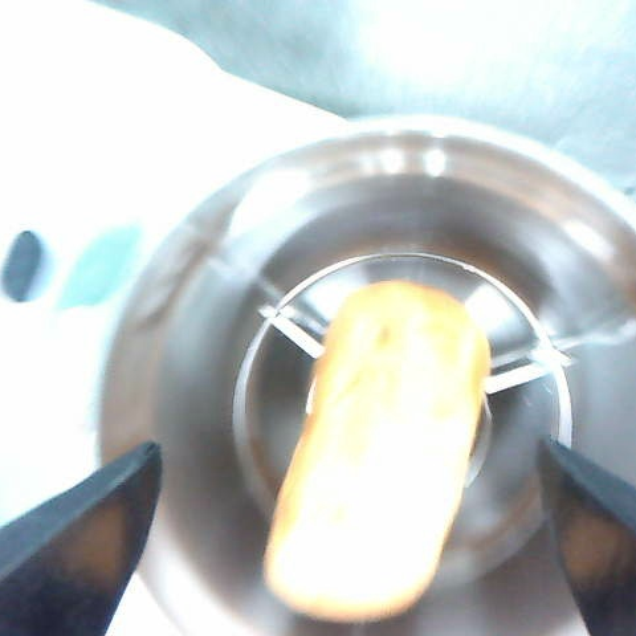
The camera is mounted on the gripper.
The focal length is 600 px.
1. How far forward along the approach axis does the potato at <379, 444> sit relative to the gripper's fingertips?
~2.4 cm
